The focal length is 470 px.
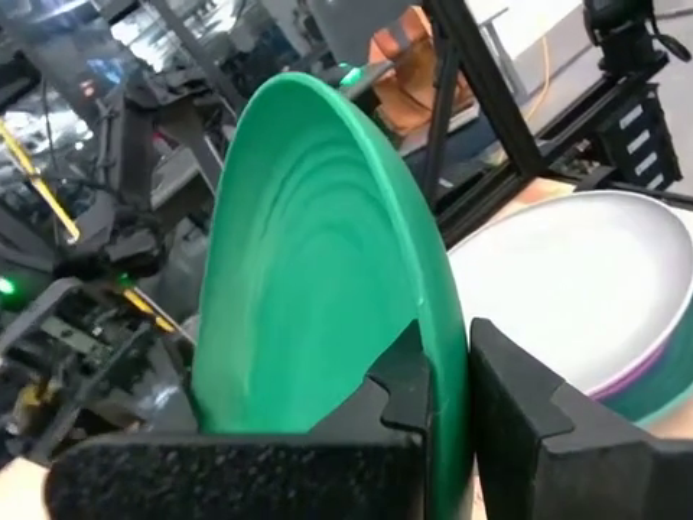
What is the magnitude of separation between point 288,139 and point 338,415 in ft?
0.48

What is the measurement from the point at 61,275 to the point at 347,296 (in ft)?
0.96

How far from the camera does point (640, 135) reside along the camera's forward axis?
2.218 feet

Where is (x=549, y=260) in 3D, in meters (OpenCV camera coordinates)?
(0.213, 0.001, 0.473)

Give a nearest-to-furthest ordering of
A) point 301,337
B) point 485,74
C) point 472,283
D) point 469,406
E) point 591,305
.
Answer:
point 469,406 < point 301,337 < point 591,305 < point 472,283 < point 485,74

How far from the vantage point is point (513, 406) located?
6.7 centimetres

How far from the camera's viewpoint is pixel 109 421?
32.6 centimetres

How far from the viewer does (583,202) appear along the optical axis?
0.46 metres

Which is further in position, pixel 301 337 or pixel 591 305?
pixel 591 305

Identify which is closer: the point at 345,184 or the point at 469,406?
the point at 469,406

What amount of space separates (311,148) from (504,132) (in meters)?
0.56

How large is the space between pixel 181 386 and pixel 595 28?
0.73 metres

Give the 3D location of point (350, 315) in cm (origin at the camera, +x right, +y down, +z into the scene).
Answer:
(0.2, 2.2, 18.2)

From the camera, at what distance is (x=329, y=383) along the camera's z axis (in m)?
0.19

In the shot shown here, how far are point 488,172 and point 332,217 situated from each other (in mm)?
623

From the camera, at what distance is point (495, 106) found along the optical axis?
25.46 inches

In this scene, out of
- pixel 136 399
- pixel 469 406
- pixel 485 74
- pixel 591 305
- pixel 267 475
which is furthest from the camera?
pixel 485 74

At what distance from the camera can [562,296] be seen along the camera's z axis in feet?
1.44

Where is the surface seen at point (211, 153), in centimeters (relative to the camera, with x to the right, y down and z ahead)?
(-15.7, -12.5, 56.7)

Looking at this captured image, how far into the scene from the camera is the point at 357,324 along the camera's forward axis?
177 mm

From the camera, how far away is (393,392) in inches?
2.78

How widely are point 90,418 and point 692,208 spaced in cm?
57.3

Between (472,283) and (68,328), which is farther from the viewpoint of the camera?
(472,283)
